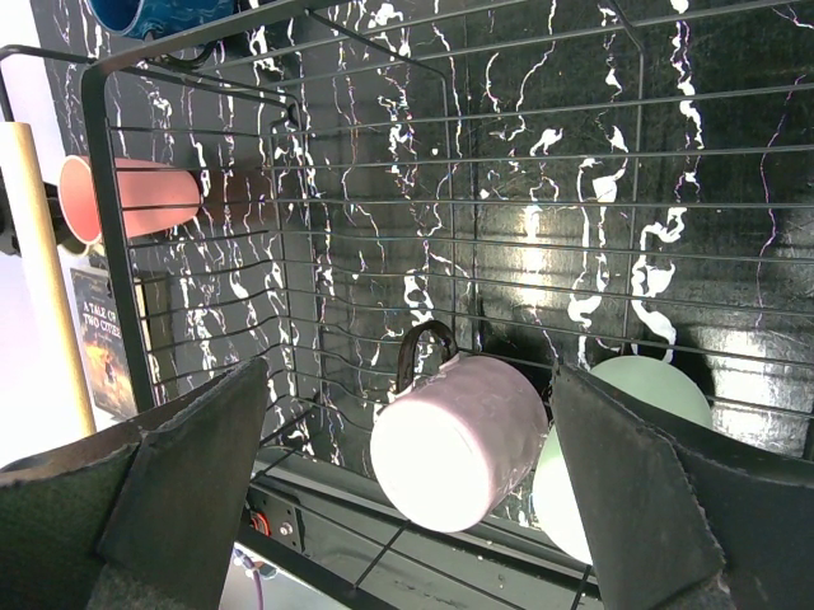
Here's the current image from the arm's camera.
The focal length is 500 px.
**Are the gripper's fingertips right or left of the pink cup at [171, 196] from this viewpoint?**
right

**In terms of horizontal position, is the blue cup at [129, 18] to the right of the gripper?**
no

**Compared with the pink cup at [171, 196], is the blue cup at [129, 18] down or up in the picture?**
up

